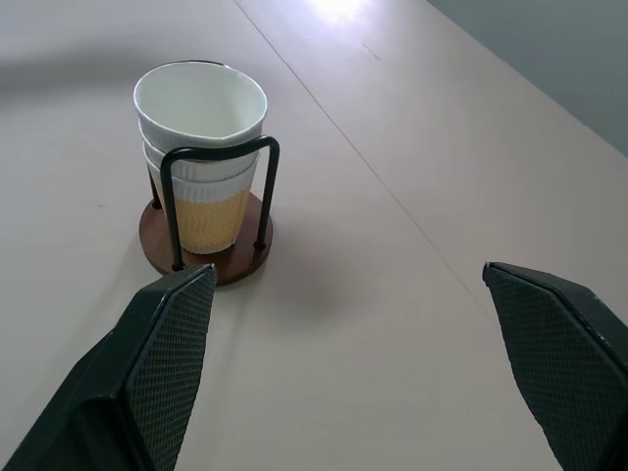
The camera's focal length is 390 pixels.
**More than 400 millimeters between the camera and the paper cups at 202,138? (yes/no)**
no

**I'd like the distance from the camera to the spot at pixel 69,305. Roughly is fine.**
260 millimeters

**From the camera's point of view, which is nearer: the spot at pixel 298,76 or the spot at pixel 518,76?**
the spot at pixel 298,76

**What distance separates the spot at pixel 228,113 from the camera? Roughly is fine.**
247 millimeters

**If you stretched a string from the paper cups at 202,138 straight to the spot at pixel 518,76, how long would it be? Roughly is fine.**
637 millimeters

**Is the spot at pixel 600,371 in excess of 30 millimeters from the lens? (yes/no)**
yes

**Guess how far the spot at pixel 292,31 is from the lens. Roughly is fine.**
566 millimeters

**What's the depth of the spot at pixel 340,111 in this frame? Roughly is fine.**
464 millimeters

